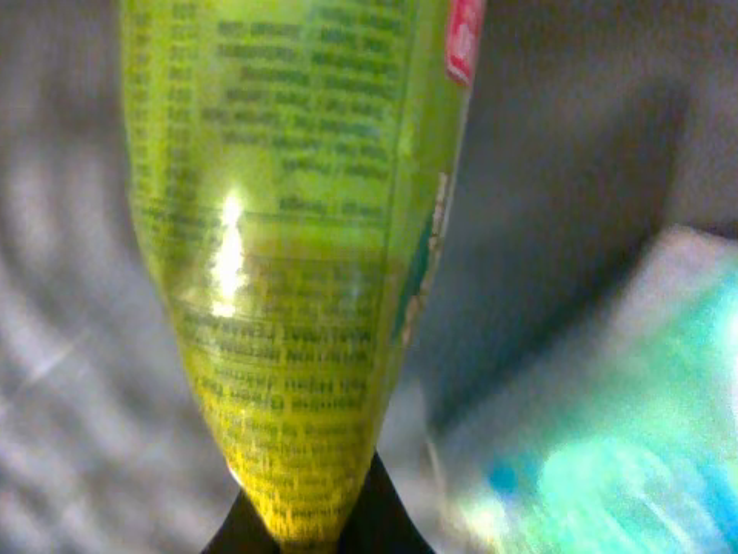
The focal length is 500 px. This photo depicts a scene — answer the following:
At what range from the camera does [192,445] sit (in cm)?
12.9

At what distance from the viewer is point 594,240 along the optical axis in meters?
0.121

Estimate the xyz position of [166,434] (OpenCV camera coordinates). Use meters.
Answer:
(-0.054, 0.042, 0.128)

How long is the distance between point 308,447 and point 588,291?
0.274ft

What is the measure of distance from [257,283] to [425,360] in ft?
0.239

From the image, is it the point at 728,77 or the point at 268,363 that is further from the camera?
the point at 728,77

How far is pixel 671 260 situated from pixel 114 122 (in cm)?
12.9

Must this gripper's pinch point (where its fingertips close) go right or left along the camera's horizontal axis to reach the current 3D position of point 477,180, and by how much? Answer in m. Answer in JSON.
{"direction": "right", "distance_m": 0.035}

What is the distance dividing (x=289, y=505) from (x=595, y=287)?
3.49 inches

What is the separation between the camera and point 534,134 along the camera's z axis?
0.118 meters

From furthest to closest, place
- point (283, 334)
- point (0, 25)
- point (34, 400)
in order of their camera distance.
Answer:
point (34, 400) → point (0, 25) → point (283, 334)

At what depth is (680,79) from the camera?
0.378ft

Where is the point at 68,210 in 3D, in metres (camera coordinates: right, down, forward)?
(-0.072, -0.016, 0.113)

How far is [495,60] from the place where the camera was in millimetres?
115

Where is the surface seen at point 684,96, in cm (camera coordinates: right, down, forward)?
(6.9, -4.0, 11.6)

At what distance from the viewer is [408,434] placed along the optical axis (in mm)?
133

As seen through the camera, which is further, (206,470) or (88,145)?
(206,470)

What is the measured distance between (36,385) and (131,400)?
26 millimetres

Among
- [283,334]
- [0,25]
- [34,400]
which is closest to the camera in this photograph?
[283,334]

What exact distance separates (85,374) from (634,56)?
152 mm

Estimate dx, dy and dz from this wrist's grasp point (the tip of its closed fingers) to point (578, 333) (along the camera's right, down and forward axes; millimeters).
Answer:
(59, -21, 28)

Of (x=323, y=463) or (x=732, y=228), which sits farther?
(x=732, y=228)

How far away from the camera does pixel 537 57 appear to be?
11.5 cm

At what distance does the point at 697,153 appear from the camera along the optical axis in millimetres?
118

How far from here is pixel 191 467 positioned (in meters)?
0.131

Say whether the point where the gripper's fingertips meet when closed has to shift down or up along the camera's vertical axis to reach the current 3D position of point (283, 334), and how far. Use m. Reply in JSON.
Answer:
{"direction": "up", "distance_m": 0.026}

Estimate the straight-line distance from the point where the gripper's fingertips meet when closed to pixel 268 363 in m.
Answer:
0.036
